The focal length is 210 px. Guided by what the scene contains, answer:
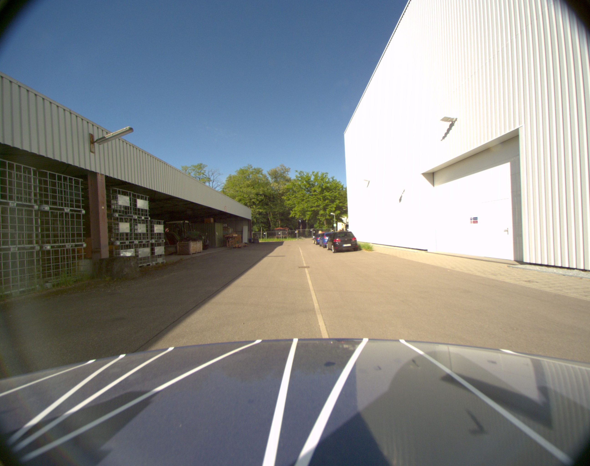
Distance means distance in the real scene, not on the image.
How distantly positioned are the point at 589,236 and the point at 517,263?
2.64 m

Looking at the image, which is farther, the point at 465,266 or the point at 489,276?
the point at 465,266

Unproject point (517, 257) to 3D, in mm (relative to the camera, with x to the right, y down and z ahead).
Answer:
(7789, 763, 7284)

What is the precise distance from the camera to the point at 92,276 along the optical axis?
24.3ft

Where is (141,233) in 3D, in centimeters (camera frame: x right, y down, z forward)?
(-724, -11, 969)

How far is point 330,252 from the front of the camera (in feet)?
52.2

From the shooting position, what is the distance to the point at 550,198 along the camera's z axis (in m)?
5.72

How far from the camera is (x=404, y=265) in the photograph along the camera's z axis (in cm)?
869

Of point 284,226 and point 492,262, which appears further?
point 284,226

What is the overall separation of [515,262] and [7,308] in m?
14.9

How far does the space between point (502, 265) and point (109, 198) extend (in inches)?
597

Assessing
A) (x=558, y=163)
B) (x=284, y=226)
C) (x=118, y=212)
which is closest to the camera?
(x=558, y=163)

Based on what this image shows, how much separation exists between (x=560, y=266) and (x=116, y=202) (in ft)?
48.7

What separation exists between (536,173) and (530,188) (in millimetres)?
448

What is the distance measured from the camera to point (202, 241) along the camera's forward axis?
64.2 feet

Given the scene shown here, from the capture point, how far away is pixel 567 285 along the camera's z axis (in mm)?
4894

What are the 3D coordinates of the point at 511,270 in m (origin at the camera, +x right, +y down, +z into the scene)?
(6.71, 1.10, 6.47)

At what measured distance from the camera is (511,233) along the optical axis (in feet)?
24.4

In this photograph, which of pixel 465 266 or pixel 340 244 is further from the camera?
pixel 340 244

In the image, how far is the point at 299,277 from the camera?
797cm

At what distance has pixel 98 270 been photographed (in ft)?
23.8

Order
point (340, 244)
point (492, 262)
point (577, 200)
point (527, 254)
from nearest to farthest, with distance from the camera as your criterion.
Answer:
point (577, 200)
point (527, 254)
point (492, 262)
point (340, 244)

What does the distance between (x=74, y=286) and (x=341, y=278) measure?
29.1 feet
